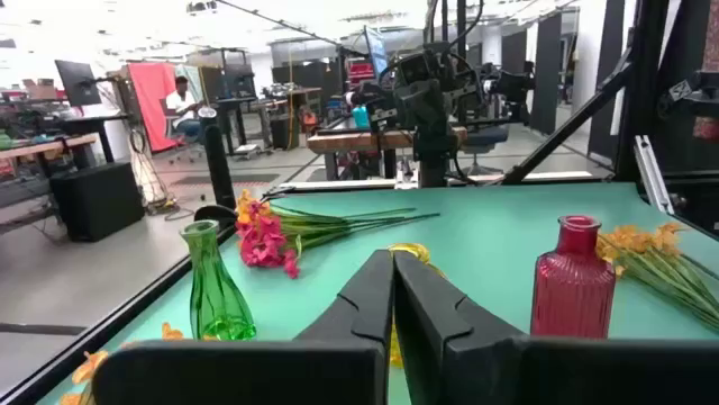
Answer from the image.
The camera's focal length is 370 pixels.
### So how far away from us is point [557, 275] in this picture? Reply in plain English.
Roughly 0.291 meters from the viewpoint.

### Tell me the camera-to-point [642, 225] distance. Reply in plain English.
Approximately 0.542 meters.

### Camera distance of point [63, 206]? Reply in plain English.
Point [63, 206] sits about 3.033 meters away.

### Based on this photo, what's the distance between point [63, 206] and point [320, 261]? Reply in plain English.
Around 3.496 meters.

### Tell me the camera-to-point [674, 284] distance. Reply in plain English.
0.387 meters.

